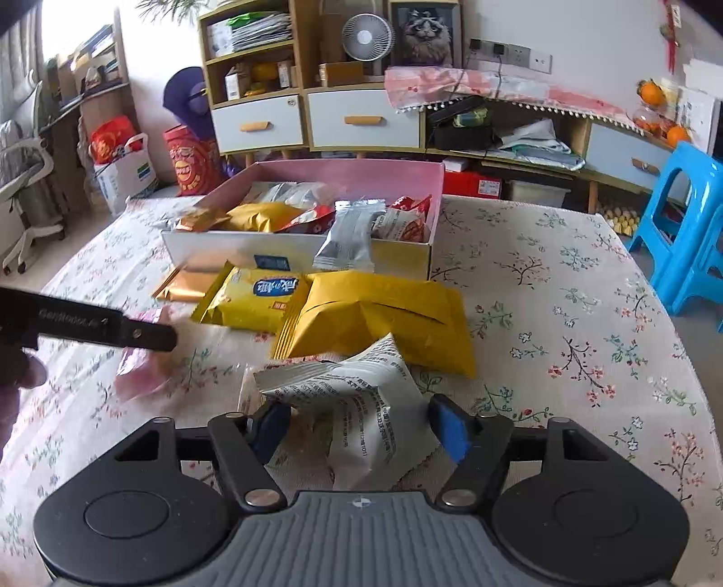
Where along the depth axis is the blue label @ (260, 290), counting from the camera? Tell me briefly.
23.0 cm, roughly.
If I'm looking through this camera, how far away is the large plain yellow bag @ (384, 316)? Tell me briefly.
The camera is 18.3 cm from the large plain yellow bag @ (384, 316).
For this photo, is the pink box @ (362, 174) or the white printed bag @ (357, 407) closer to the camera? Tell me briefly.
The white printed bag is closest.
